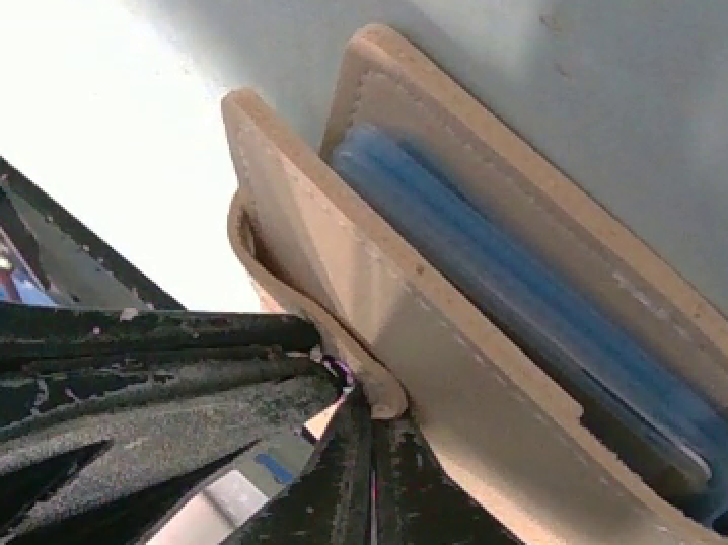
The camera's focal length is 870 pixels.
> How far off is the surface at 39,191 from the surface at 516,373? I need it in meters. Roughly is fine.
I get 0.25 m.
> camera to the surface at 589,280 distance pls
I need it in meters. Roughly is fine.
That's 0.09 m.
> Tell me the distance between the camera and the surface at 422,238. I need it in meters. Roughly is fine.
Roughly 0.10 m from the viewpoint.
